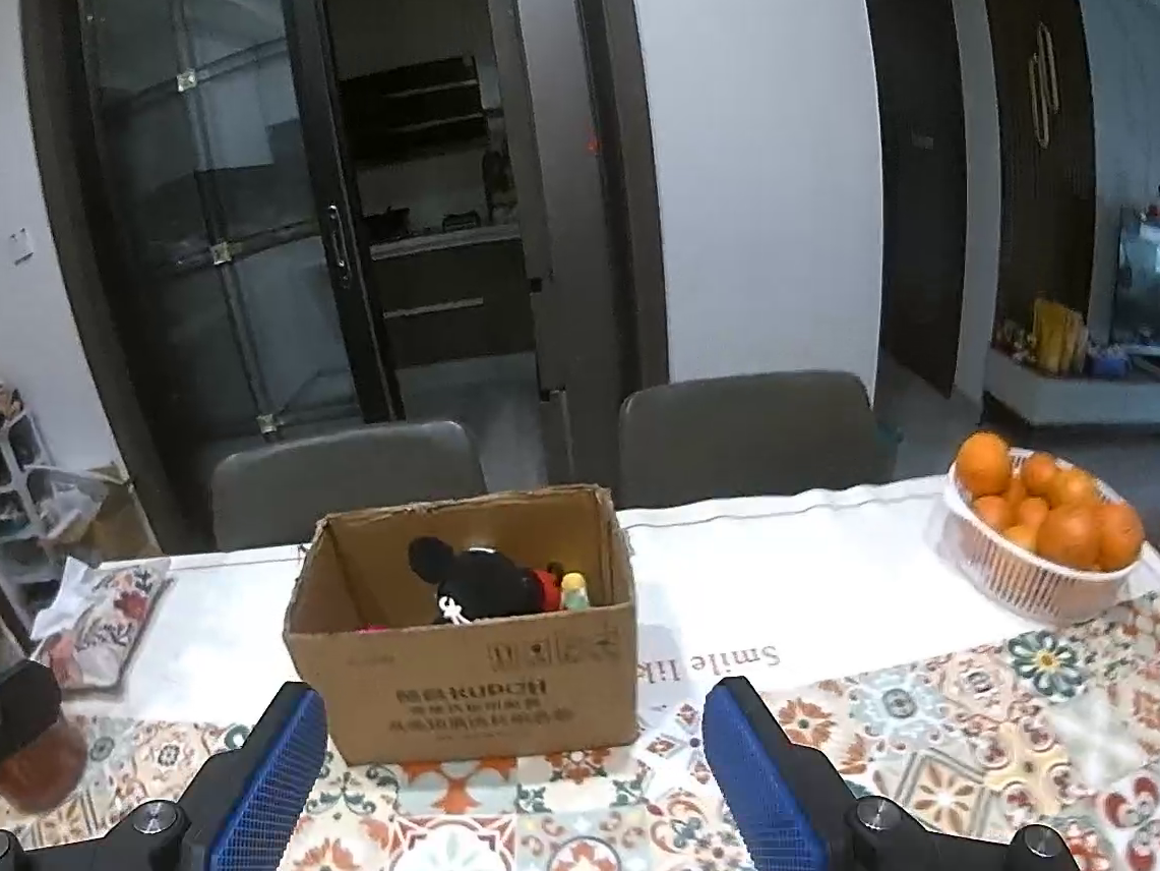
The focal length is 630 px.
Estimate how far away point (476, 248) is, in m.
3.119
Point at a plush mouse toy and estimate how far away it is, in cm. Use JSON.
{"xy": [477, 585], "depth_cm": 44.1}
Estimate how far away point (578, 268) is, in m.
1.573
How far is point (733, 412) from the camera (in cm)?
75.6
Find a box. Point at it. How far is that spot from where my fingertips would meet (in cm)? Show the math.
Where the fingertips would meet: at (517, 694), depth ≈ 12.9 cm
Box: at (414, 686), depth ≈ 40.8 cm
Forward = object depth − fingertip depth = 40.8 − 12.9 = 27.9 cm
Right of the fingertips ≈ -6.7 cm
Down from the fingertips ≈ 7.4 cm
Total distance = √(forward² + right² + down²) = √(27.9² + (-6.7)² + 7.4²) = 29.6 cm
